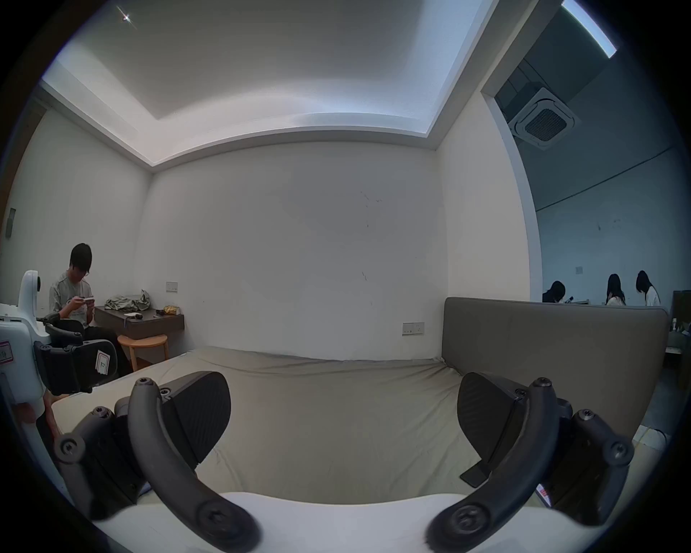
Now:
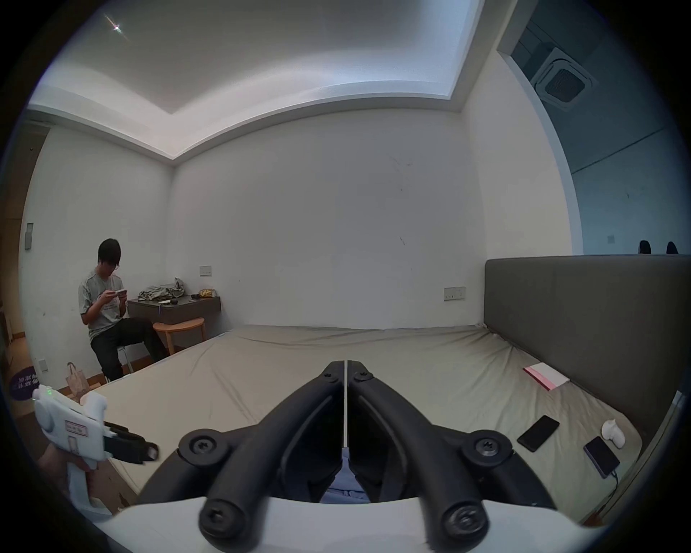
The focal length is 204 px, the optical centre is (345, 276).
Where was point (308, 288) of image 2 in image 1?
[270, 316]
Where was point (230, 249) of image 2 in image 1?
[197, 269]
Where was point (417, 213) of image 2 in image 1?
[381, 249]
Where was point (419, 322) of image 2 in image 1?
[377, 355]
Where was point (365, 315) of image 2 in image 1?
[324, 346]
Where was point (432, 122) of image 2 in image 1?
[406, 159]
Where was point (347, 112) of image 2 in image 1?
[325, 142]
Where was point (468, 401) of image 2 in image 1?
[414, 438]
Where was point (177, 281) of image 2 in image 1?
[143, 293]
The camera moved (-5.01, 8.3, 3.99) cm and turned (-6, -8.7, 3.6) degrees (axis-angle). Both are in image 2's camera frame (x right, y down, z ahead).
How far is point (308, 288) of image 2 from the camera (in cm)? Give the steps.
Same point in image 1: (270, 316)
Lens distortion: small
With the camera's turn undone = (270, 316) rotated by (6, 8.7, -3.6) degrees = (306, 296)
Parallax in y = 296 - 288 = 8 px, too small to triangulate
Estimated depth ~ 153.7 cm
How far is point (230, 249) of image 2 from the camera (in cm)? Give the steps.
Same point in image 1: (197, 269)
Lens distortion: too large to triangulate
Estimated depth ~ 163.3 cm
